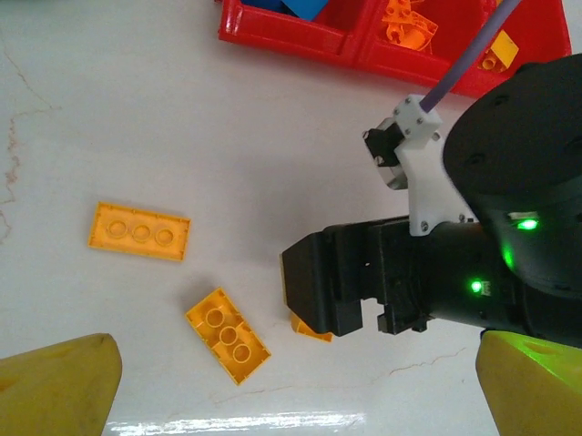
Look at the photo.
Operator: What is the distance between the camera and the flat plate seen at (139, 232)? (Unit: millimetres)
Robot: 252
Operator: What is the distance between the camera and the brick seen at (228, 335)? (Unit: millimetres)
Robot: 250
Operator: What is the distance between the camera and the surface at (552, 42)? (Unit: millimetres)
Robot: 380
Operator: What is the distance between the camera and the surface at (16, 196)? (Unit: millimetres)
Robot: 235
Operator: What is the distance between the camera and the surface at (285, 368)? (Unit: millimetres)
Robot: 284
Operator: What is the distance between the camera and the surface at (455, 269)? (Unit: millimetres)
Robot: 168
